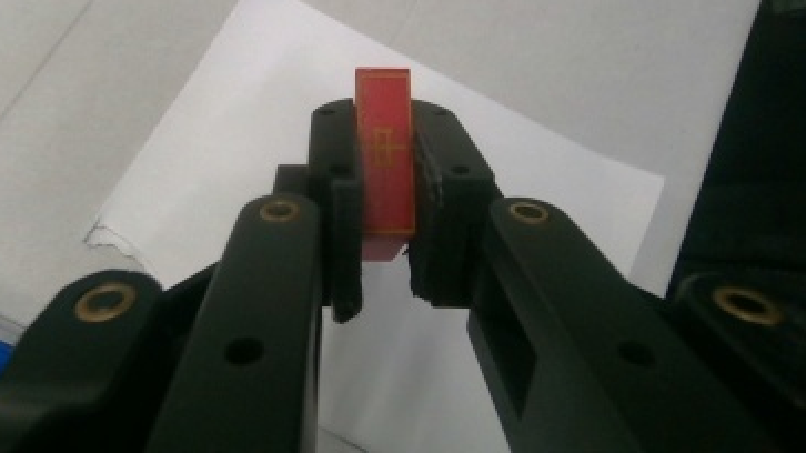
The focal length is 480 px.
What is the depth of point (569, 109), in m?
0.156
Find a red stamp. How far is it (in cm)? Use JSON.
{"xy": [385, 158], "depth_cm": 10.3}
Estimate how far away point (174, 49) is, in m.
0.152
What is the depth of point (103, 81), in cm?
14.8
